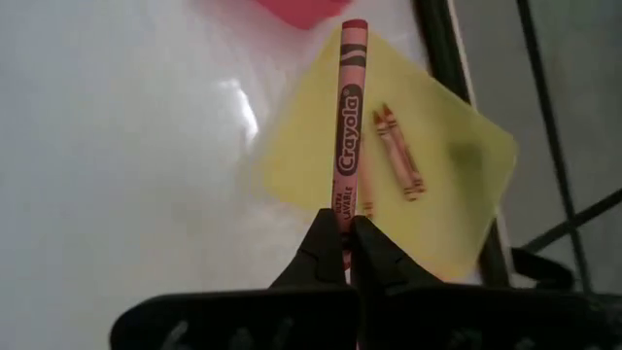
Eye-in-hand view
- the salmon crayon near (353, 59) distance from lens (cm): 9.2
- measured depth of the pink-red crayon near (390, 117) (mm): 275
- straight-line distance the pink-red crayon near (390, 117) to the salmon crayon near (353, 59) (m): 0.192
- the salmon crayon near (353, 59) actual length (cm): 6.2
